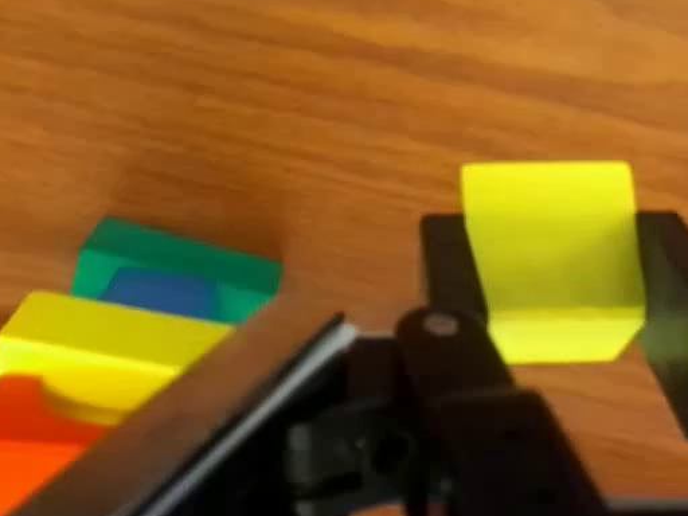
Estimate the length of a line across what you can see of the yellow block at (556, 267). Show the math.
True size ~ 3.5 cm
Edges: (545, 163), (566, 362)
Apparent size = sqrt((566 - 545)**2 + (362 - 163)**2) = 200 px
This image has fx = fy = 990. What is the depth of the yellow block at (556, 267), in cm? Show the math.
Distance = focal length * true size / apparent size = 990 * 3.5 / 200 = 17.3 cm
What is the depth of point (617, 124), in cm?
32.9
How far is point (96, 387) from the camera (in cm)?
22.8
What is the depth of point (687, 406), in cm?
14.4
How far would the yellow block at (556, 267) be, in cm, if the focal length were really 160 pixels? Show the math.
Distance = focal length * true size / apparent size = 160 * 3.5 / 200 = 2.8 cm
